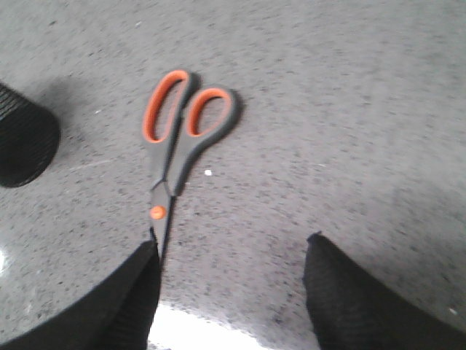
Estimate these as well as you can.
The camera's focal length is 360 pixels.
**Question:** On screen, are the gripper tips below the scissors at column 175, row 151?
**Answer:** yes

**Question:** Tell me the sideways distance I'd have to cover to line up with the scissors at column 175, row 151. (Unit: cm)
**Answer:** 4.4 cm to the left

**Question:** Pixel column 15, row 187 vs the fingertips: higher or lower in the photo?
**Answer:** higher

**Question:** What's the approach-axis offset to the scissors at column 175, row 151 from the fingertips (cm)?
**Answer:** ~16.2 cm

